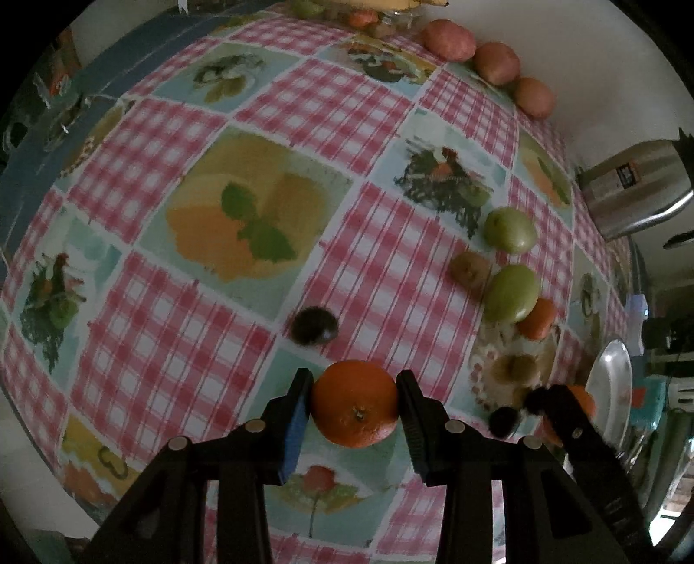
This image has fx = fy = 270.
How far should the jaws open to grab the orange at [355, 404]? Tell me briefly.
Answer:
Roughly 1.3 in.
